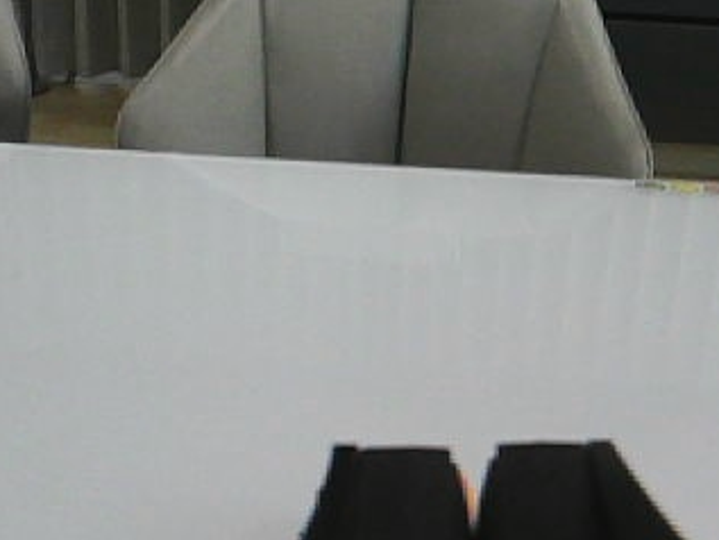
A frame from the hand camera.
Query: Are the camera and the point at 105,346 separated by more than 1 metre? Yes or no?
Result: no
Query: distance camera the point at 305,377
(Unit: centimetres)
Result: about 57.5 centimetres
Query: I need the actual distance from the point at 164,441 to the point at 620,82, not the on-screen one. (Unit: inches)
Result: about 24.2 inches
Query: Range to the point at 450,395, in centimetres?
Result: about 56.2 centimetres
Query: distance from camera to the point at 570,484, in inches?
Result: about 4.4 inches
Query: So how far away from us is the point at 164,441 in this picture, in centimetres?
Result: about 51.7 centimetres
